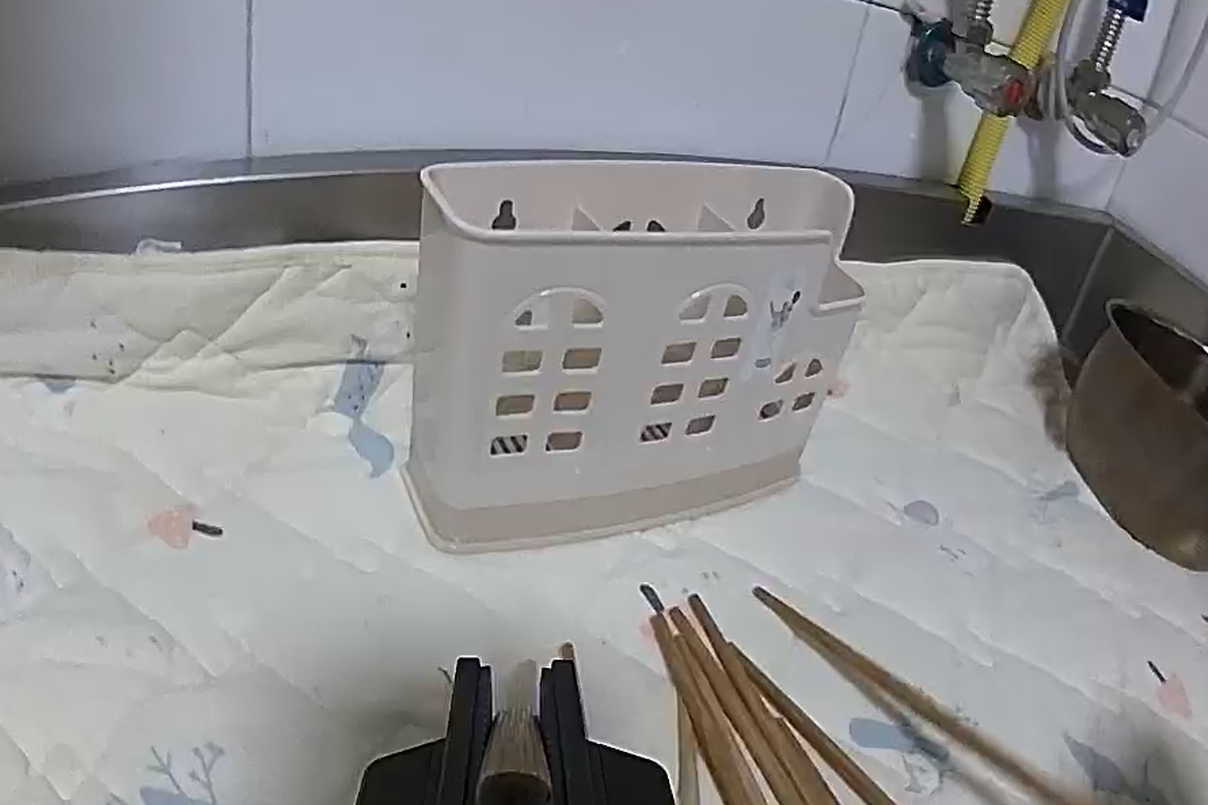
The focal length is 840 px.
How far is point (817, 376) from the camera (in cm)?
36.0
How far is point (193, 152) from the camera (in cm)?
35.3
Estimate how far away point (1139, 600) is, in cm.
36.5
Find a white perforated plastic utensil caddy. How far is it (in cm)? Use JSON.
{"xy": [633, 334], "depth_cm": 29.4}
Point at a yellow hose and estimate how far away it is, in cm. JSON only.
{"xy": [972, 188], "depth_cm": 48.0}
